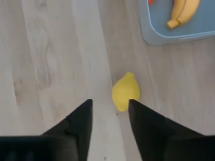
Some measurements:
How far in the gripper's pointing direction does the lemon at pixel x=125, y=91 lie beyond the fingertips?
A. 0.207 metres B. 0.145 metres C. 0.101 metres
C.
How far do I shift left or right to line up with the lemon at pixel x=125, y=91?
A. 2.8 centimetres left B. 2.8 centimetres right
B.
